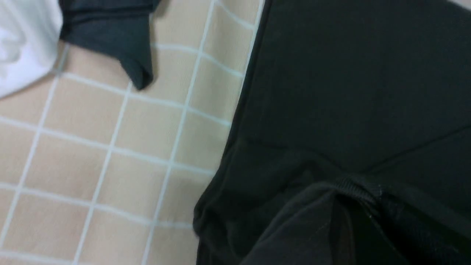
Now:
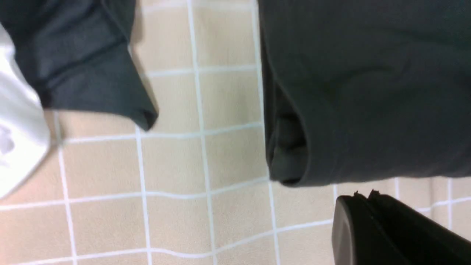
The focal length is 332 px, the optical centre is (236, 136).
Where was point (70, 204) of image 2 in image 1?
[41, 133]
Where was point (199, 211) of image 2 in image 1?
[152, 183]
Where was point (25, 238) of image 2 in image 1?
out of view
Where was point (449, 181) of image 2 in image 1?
hidden
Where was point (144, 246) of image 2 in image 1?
[90, 198]
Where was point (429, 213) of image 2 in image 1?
hidden
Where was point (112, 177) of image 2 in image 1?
[88, 125]
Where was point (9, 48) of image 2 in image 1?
out of view
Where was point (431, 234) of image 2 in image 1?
on the gripper
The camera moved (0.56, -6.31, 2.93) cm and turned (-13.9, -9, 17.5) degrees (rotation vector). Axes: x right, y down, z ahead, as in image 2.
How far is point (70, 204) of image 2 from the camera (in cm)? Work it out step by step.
Same point in image 1: (41, 133)
Lens distortion: small
With the camera's turn undone = (41, 133) rotated by (13.9, 9, -17.5) degrees = (99, 104)
Shift in y = 104 - 204 = -100 px
Pixels from centre = 104 - 136 = -32 px
Depth = (focal length * move down - pixels from centre * move ahead) / shift = (332 * (-6.31) - (-32) * 2.93) / (-100) = (-2094.92 - (-93.76)) / (-100) = -2001.16 / (-100) = 20.0 cm
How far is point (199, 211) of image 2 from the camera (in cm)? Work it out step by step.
Same point in image 1: (152, 183)
Lens distortion: small
With the camera's turn undone = (152, 183) rotated by (13.9, 9, -17.5) degrees = (211, 117)
Shift in y = 117 - 211 = -94 px
Pixels from centre = 117 - 136 = -19 px
Depth = (focal length * move down - pixels from centre * move ahead) / shift = (332 * (-6.31) - (-19) * 2.93) / (-94) = (-2094.92 - (-55.67)) / (-94) = -2039.25 / (-94) = 21.7 cm
